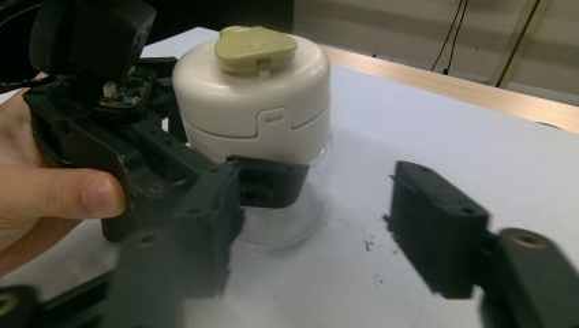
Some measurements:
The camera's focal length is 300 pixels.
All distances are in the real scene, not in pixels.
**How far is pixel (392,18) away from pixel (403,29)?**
~0.071 m

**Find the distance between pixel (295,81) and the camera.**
~0.126 m

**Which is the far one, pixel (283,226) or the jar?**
Pixel (283,226)

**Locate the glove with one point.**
I can't find the glove in this picture.

